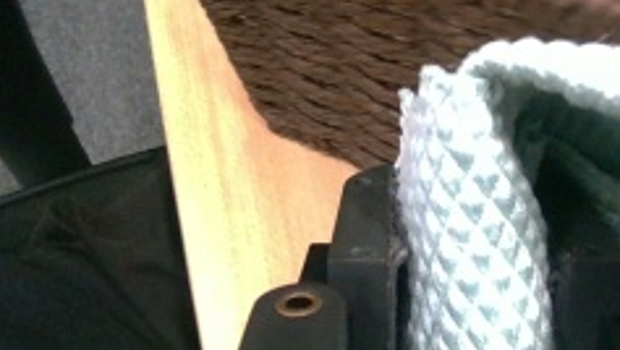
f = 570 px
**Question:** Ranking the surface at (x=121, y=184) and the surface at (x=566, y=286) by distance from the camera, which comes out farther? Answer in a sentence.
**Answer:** Of the surface at (x=121, y=184) and the surface at (x=566, y=286), the camera is farther from the surface at (x=121, y=184).

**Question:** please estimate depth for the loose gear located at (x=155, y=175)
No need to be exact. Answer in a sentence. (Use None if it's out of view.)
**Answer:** None

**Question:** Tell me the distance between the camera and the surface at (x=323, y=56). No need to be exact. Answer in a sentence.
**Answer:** The surface at (x=323, y=56) sits 17 cm from the camera.

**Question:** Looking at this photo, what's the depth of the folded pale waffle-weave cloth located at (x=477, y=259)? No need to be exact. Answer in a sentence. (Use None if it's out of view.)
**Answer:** From where the picture was taken, the folded pale waffle-weave cloth located at (x=477, y=259) is about 7 cm away.

